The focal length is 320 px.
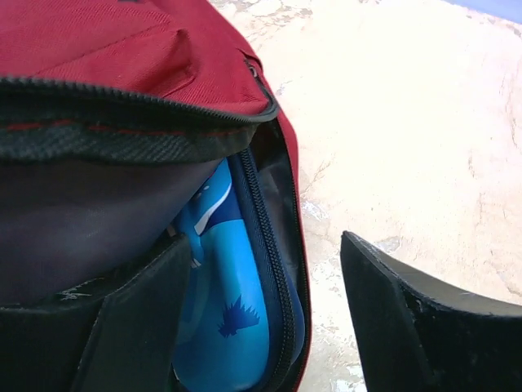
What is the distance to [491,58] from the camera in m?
0.415

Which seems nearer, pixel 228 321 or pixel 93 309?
pixel 93 309

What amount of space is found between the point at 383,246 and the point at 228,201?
20.5cm

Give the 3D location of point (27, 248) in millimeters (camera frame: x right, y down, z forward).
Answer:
(-62, 12, 82)

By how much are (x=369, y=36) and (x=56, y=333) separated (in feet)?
1.424

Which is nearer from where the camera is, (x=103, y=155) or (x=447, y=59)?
(x=103, y=155)

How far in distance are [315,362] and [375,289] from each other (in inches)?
7.00

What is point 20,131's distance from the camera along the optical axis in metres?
0.062

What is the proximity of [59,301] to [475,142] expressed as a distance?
16.21 inches

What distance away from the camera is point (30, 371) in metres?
0.055

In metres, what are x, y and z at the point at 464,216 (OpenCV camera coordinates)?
(0.198, 0.015, 0.320)

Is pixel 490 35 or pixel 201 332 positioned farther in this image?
pixel 490 35

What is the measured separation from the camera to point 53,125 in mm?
65

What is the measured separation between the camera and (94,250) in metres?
0.093

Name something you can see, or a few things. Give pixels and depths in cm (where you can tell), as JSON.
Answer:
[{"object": "bag", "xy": [123, 49]}, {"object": "blue pencil case", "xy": [232, 311], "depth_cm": 12.4}]

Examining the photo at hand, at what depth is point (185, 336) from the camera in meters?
0.136

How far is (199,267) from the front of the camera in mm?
133

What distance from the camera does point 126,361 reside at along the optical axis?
0.082 meters
